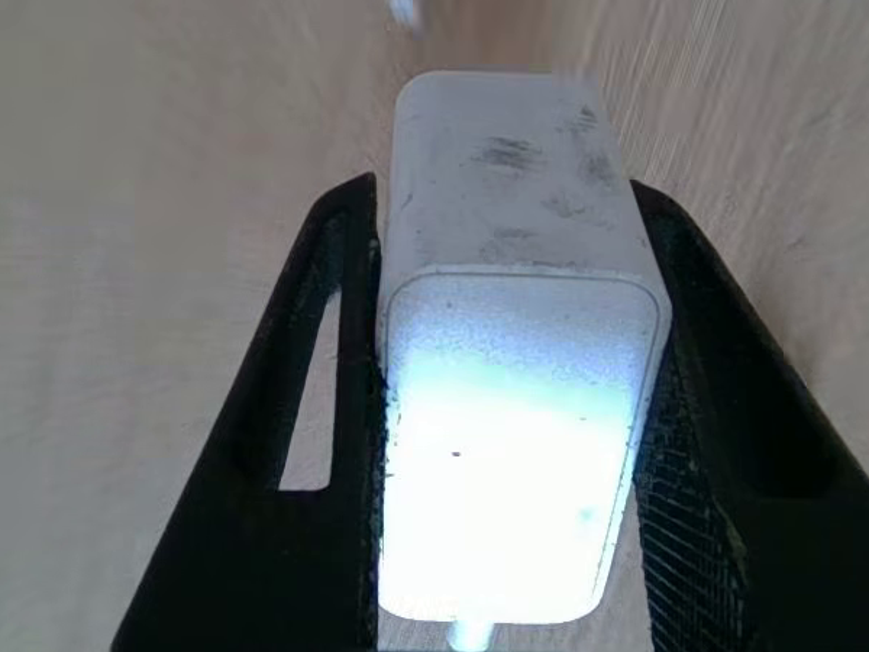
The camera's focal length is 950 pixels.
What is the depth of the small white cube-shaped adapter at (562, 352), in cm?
9.6
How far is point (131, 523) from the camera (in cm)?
18.1
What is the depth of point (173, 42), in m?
0.160
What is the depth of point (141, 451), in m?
0.178
